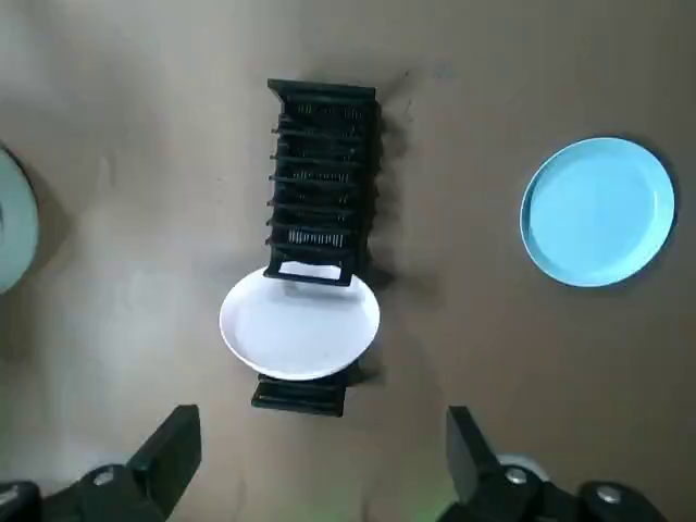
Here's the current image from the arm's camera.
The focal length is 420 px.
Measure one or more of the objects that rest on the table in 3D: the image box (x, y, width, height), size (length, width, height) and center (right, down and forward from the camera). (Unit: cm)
1. light blue plate: [520, 137, 155, 150]; [18.1, 17.7, 1.5]; [31.3, -6.0, 53.0] cm

